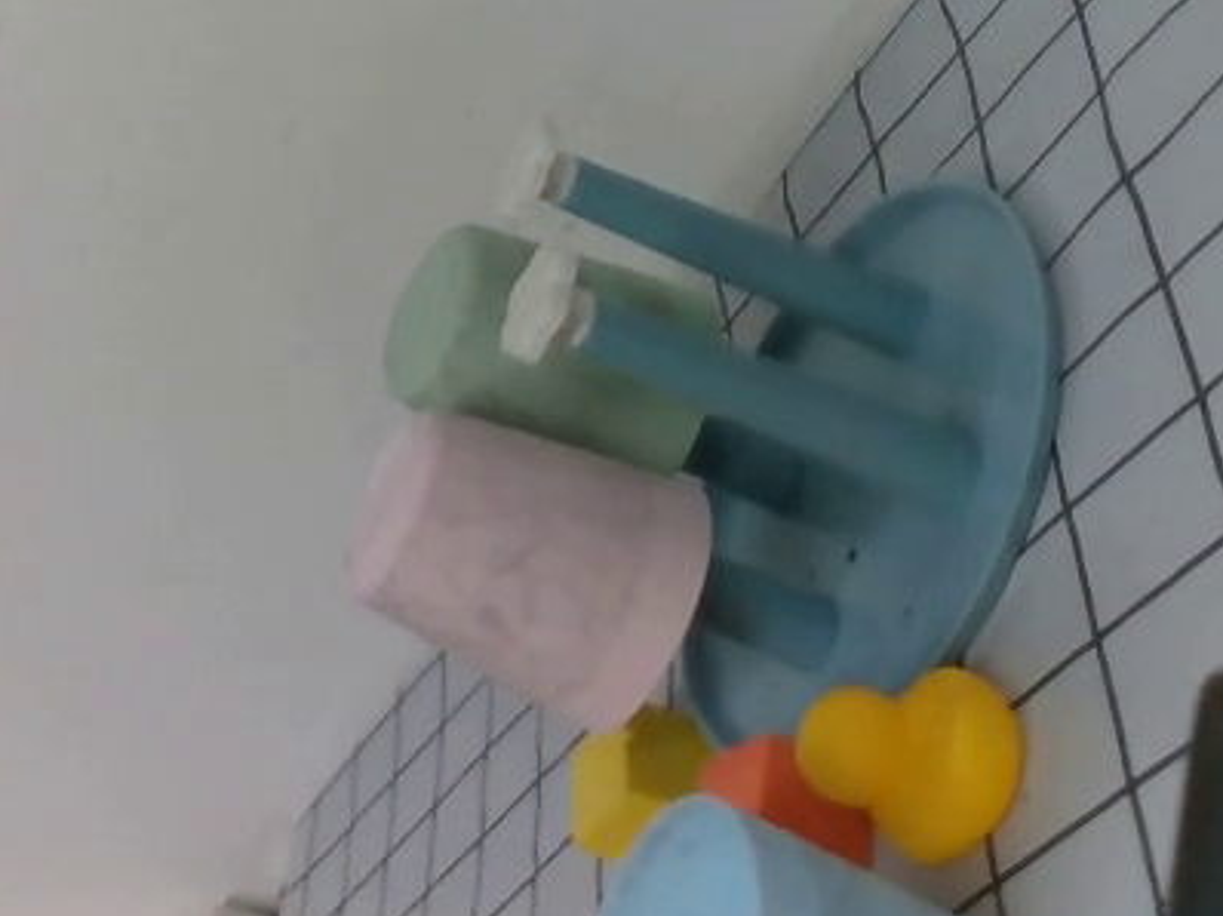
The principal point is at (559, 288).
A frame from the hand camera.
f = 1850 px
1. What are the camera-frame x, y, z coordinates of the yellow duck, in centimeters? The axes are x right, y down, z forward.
[7.6, 9.6, 38.1]
